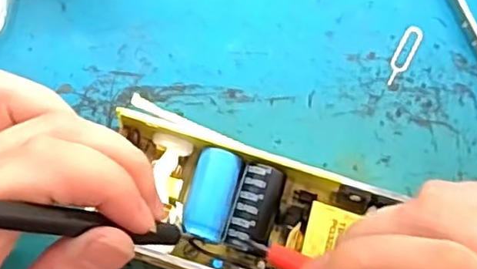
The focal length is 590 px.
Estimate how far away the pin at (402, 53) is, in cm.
28.3
